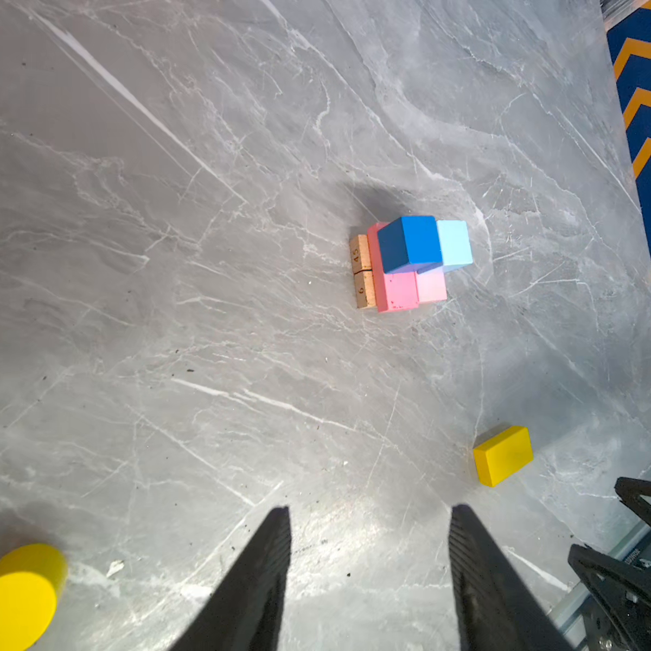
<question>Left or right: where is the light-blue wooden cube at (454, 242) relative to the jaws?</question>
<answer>right</answer>
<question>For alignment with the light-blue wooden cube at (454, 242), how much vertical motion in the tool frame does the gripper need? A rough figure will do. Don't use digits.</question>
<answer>up by two centimetres</answer>
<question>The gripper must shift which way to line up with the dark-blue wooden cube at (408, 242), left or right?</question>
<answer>right</answer>
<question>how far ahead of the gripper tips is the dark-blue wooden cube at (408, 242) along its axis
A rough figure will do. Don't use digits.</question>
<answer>seventeen centimetres</answer>
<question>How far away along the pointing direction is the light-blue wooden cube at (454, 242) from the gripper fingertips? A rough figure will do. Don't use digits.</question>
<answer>nineteen centimetres</answer>
